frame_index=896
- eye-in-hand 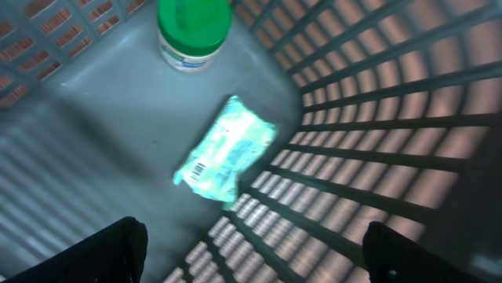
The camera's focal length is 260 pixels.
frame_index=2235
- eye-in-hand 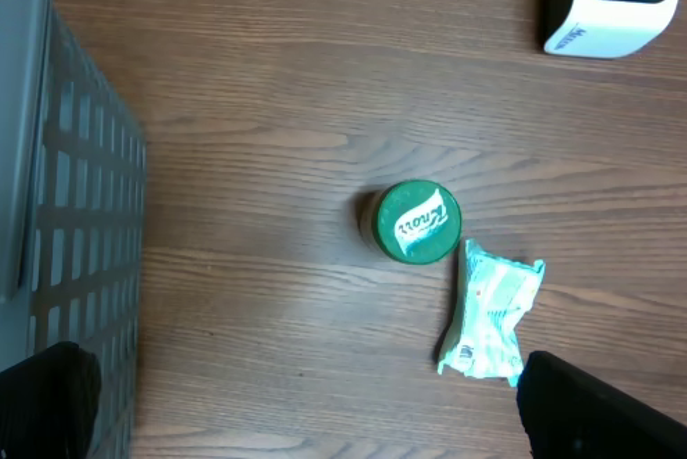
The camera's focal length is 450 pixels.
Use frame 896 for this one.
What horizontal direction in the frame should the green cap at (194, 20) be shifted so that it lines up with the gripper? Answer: right
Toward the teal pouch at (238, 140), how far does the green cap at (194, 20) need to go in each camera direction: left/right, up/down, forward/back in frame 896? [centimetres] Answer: right by 3.5, down by 10.6 and forward by 7.0
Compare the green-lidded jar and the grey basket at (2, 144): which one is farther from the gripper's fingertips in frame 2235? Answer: green-lidded jar
